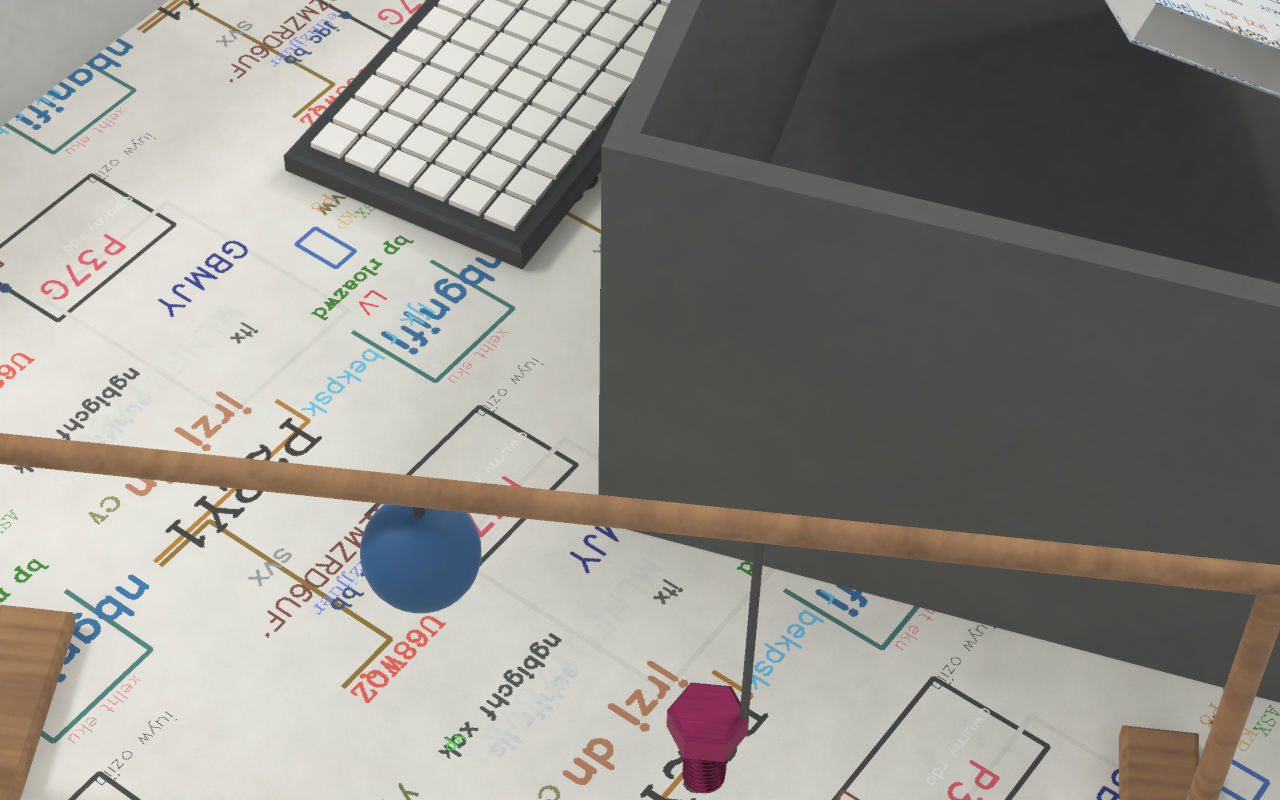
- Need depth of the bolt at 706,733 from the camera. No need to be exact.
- Around 886mm
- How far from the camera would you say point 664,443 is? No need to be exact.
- Around 1029mm
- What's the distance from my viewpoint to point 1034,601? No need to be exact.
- Around 1030mm
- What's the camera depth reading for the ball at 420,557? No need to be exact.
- Around 820mm
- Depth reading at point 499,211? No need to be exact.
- Around 1177mm
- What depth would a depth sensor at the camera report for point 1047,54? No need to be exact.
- Around 1273mm
